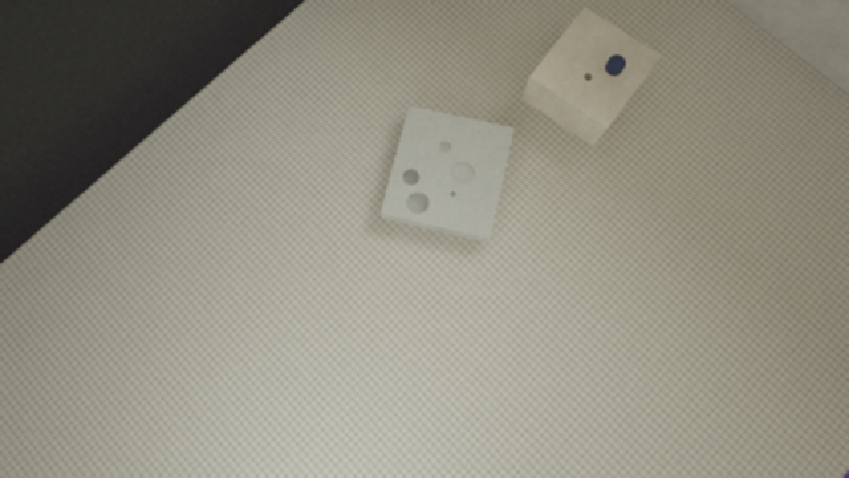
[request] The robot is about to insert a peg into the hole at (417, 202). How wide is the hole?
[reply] 4 cm.
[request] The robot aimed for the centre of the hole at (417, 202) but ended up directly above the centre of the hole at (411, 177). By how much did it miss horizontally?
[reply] 5 cm.
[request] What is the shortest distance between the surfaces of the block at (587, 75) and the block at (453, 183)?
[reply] 7 cm.
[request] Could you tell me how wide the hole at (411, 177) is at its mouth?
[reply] 3 cm.
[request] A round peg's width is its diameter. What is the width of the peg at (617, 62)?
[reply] 3 cm.
